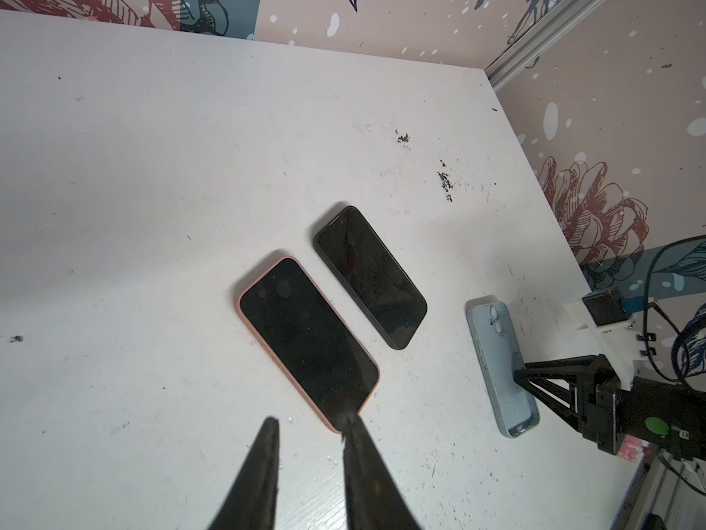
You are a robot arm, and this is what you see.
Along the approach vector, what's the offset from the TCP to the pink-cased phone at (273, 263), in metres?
0.197 m
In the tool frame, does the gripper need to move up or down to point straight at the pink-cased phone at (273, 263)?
down
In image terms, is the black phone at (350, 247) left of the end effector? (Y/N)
N
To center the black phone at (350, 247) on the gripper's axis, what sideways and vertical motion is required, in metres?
right 0.046 m / down 0.048 m
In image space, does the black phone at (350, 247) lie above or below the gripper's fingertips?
above
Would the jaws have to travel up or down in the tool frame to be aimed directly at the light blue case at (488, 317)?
down
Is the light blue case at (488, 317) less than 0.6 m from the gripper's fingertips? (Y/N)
Y
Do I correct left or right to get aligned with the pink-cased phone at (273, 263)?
left
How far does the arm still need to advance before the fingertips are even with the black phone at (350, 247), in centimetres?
23.3 cm
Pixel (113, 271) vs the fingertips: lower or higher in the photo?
higher
